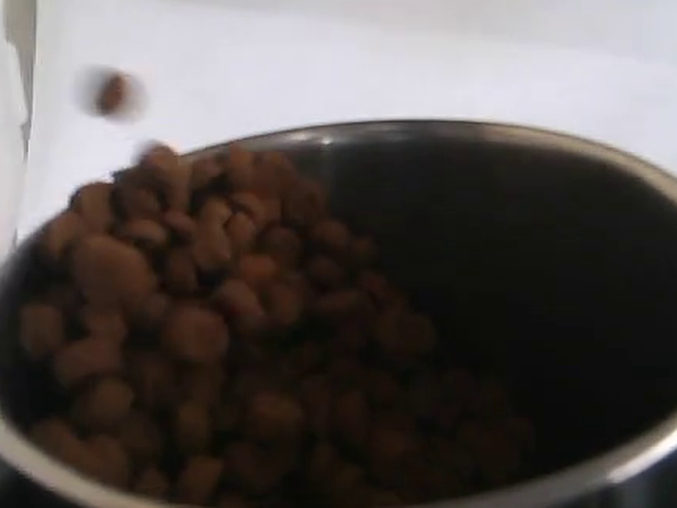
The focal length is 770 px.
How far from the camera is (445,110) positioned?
0.328m

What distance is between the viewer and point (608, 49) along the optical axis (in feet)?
1.007

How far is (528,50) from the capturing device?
31.7 cm

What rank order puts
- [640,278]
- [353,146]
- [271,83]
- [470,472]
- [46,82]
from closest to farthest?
1. [470,472]
2. [640,278]
3. [353,146]
4. [271,83]
5. [46,82]

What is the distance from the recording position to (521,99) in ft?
1.041

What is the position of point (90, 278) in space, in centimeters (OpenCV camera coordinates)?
(-3.4, 0.3, 10.8)

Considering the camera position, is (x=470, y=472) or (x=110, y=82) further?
(x=110, y=82)

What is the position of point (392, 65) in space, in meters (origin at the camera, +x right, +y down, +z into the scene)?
(0.024, -0.082, 0.336)

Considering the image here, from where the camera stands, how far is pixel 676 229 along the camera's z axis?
105 millimetres

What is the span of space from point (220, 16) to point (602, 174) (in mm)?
281

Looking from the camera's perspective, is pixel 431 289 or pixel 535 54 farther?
pixel 535 54

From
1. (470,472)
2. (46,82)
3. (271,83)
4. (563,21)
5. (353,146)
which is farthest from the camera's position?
(46,82)

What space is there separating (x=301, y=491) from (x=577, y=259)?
0.063 meters

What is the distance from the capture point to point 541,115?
12.38 inches

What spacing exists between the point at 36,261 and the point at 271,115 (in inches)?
9.93

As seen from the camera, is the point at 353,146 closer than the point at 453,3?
Yes

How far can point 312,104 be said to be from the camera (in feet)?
1.142

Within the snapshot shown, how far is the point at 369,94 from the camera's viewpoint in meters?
0.339

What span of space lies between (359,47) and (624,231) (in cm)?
24.5

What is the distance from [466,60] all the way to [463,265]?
211mm

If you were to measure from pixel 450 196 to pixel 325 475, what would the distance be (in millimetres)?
59

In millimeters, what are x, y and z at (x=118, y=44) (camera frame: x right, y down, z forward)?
(-107, -101, 379)

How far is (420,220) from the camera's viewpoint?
0.437ft
